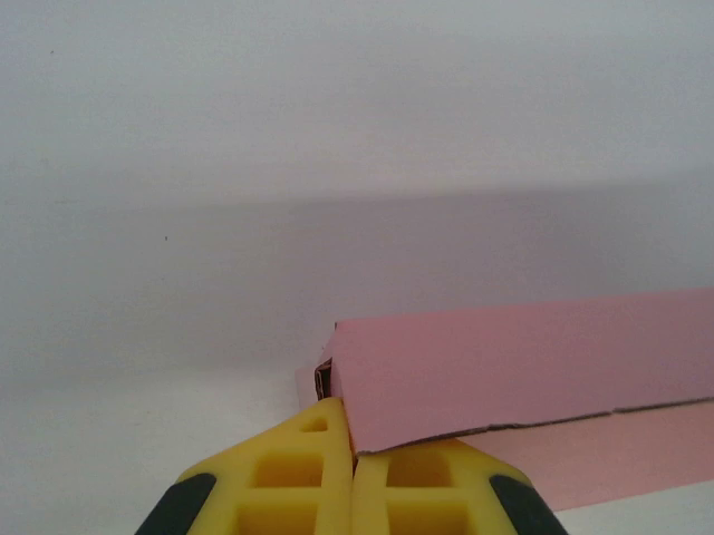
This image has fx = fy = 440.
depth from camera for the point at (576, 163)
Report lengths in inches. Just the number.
8.8

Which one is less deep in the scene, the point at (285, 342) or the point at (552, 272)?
point at (285, 342)

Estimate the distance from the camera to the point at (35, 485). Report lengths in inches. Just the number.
6.2

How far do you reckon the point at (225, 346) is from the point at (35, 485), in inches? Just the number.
3.2

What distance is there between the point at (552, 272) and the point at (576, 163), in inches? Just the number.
2.4

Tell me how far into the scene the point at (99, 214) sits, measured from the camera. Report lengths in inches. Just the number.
7.0

